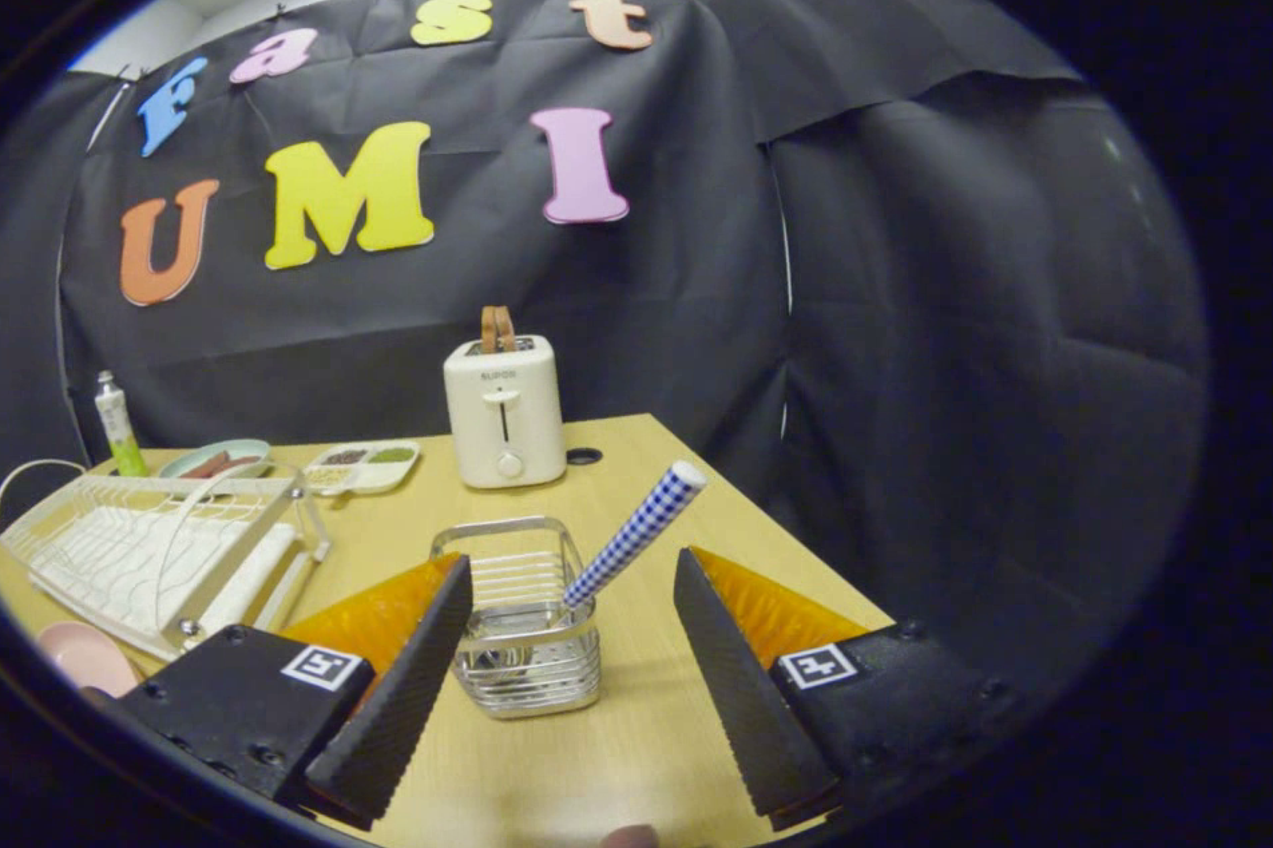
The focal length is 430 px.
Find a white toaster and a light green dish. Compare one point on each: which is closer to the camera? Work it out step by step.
White toaster: at (504, 415), depth ≈ 43.3 cm
Light green dish: at (215, 460), depth ≈ 49.8 cm
Depths: 43.3 < 49.8
Closer to the camera: white toaster
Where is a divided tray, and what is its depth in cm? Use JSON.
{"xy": [363, 466], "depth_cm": 51.9}
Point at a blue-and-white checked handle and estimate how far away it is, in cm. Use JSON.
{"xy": [641, 534], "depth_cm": 13.6}
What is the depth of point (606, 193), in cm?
74.0
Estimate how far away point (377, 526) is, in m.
0.377
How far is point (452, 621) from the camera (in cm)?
10.9
